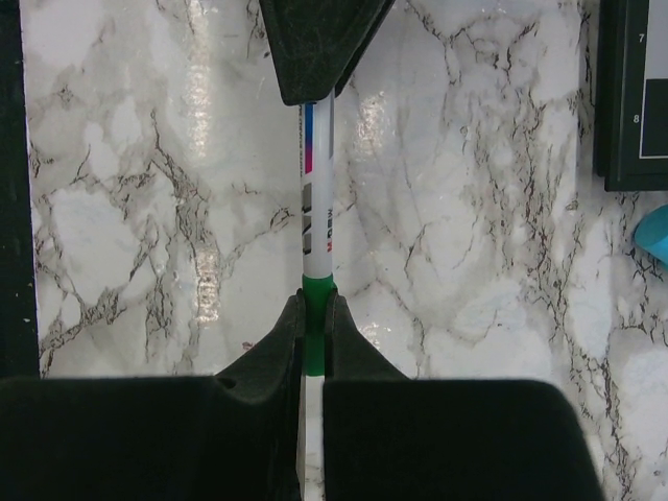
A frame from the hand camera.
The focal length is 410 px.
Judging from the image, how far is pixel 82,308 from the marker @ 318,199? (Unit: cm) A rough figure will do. 15 cm
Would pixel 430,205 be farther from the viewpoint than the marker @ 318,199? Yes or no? yes
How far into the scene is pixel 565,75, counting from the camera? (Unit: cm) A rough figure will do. 20 cm
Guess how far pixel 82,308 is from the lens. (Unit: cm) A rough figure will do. 21 cm
